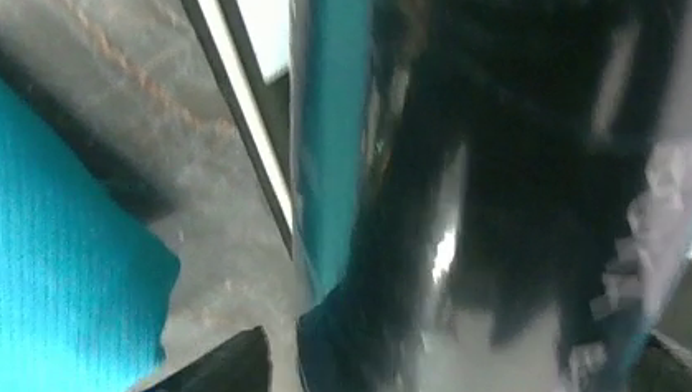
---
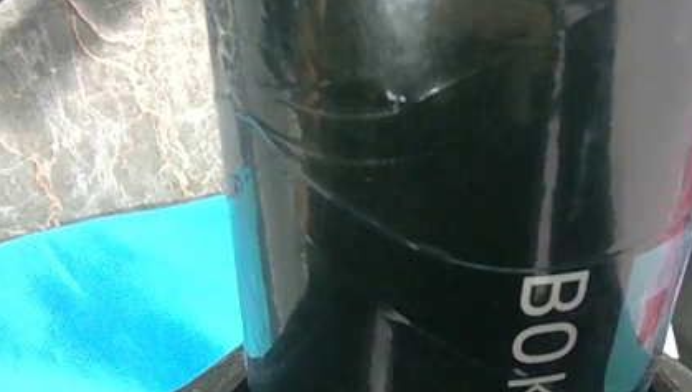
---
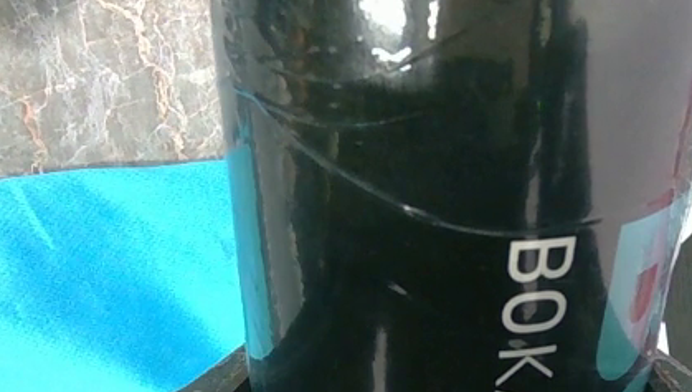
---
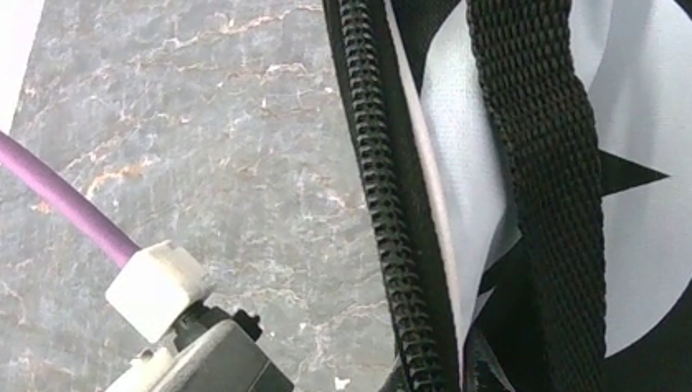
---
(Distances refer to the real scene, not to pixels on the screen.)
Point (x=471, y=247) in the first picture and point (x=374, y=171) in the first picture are 1.6cm apart.
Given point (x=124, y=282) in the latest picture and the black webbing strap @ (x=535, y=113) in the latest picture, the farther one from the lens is point (x=124, y=282) in the latest picture.
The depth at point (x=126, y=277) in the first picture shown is 15.1cm.
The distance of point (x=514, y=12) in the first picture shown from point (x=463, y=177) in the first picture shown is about 2.2cm.
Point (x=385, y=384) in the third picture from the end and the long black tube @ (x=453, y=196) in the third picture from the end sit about 2.6cm from each other.
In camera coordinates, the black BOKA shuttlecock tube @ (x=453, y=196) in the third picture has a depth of 7.1cm.
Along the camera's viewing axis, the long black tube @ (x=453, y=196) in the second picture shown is 6.5cm out.
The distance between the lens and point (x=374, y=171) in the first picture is 9.5cm.
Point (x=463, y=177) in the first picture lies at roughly 8.8cm from the camera.
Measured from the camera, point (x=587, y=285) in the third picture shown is 7.6cm away.
